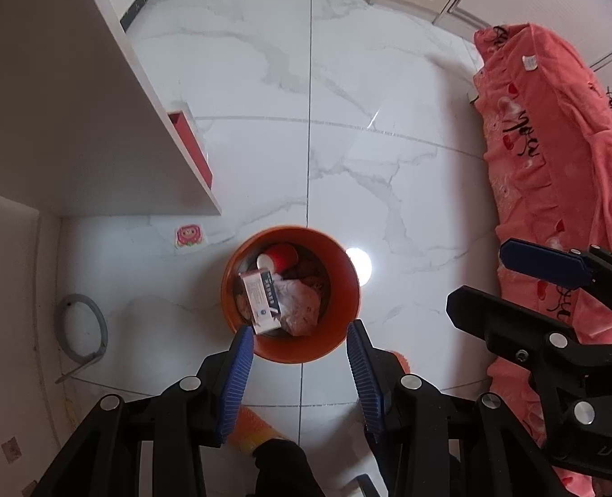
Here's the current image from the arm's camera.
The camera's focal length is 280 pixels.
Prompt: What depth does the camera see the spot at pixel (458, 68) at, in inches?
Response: 35.2

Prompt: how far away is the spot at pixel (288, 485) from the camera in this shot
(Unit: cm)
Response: 38.8

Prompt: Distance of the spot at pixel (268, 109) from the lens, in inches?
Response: 28.8

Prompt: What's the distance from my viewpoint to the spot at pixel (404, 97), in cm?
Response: 80.9

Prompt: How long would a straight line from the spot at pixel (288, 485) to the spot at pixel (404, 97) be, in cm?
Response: 112.9

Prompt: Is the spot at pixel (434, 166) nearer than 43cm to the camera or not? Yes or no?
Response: No.

